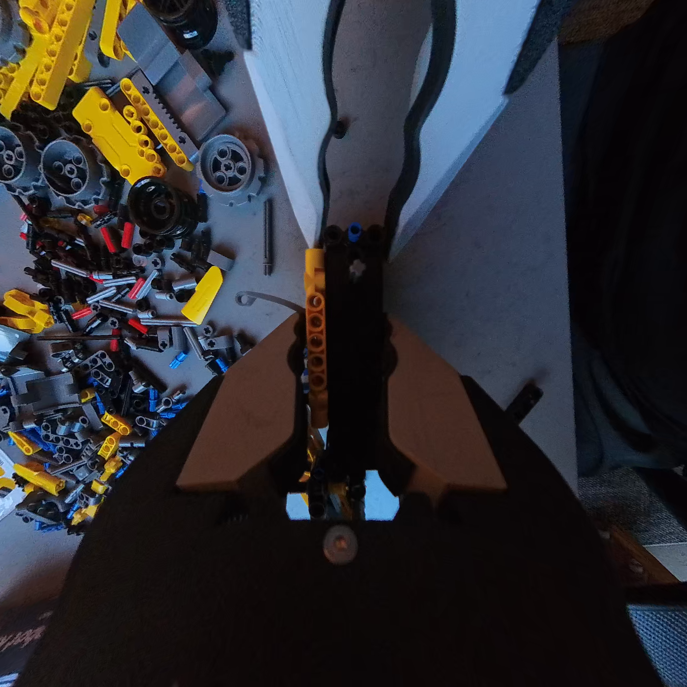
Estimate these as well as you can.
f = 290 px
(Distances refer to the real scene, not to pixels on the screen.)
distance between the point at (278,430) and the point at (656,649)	37.7 cm.
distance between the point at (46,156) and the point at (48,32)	6.2 cm.
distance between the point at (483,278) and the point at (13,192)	29.5 cm.
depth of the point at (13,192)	17.9 cm.
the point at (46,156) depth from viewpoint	16.8 cm.
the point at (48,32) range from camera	15.5 cm.
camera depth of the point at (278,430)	7.5 cm.
